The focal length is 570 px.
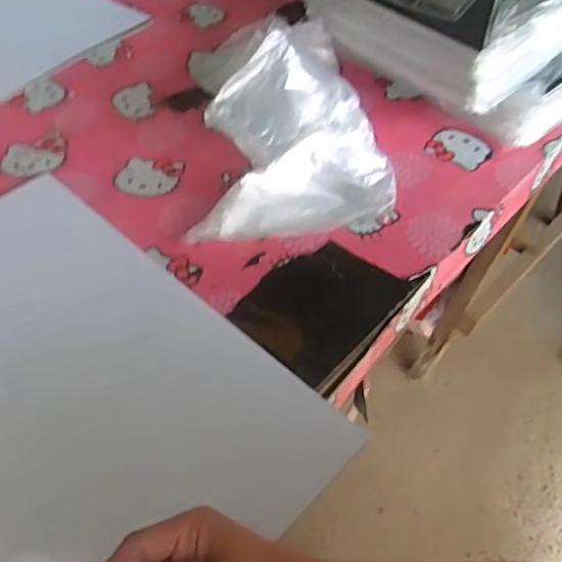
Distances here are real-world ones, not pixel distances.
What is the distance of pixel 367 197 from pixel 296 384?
0.896 ft

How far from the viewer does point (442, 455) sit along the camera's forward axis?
1414mm

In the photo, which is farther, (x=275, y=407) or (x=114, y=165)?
(x=114, y=165)

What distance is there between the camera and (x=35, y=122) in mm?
814

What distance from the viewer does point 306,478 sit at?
1.813ft

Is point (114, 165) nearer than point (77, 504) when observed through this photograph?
No

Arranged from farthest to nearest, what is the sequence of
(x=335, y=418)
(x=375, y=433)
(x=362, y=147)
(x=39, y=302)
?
(x=375, y=433)
(x=362, y=147)
(x=39, y=302)
(x=335, y=418)

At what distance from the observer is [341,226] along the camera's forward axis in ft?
2.234

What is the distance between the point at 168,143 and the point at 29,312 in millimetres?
298

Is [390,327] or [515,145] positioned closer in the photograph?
[390,327]

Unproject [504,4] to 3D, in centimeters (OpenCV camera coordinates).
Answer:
(25.7, -31.9, 66.4)

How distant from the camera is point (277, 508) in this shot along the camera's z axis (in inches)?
22.20

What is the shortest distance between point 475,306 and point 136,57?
39.17 inches

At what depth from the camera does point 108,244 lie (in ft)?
2.161

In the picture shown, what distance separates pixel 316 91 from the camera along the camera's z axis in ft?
2.393

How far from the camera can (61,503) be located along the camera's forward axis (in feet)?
1.841

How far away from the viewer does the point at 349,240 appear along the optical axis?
67.3 centimetres

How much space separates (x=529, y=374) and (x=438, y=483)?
40.1 cm

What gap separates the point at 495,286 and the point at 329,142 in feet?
2.862

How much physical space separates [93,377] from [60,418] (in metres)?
0.052

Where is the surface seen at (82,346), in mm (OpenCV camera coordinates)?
(-215, 71, 617)

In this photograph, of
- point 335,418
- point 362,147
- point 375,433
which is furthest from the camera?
point 375,433

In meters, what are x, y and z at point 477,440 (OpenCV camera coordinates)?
(0.498, 0.405, 1.448)
